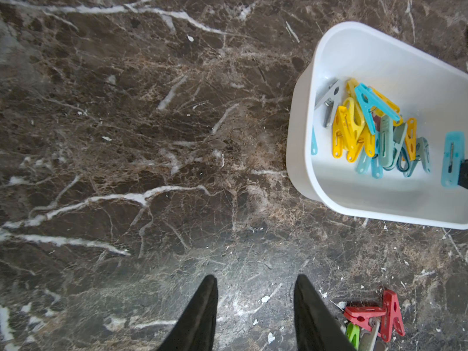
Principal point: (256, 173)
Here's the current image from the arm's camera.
- so where's the green clothespin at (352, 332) relative to the camera? x, y, z please, in cm, axes x right, y down, z forward.
= (11.5, 17.3, 23.1)
